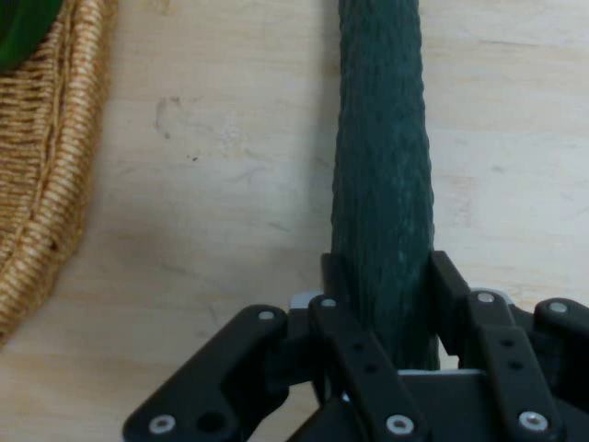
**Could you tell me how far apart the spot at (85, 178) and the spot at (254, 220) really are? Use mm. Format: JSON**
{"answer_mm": 81}

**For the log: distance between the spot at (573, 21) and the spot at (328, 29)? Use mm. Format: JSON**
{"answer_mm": 123}

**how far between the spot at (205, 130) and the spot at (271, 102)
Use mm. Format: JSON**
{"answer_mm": 34}

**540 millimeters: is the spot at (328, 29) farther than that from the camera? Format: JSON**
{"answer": false}

